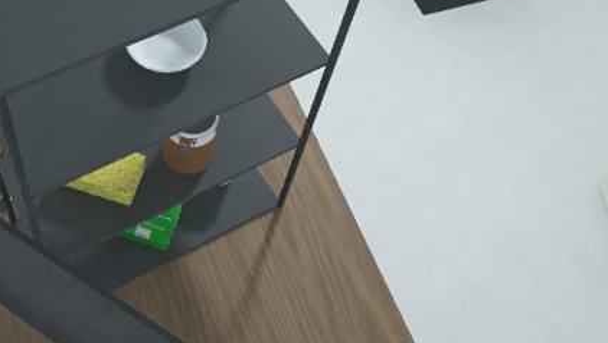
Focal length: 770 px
[request] The spot at (32, 111) — depth?
[reply] approx. 87.3 centimeters
[request] Find the depth of the spot at (502, 143).
[reply] approx. 248.7 centimeters
[request] Distance from camera to the spot at (198, 214) minus distance to the spot at (95, 165): what is it?
[reply] approx. 45.8 centimeters
[request] Distance of the spot at (280, 117) from the lens?
[reply] approx. 118.6 centimeters
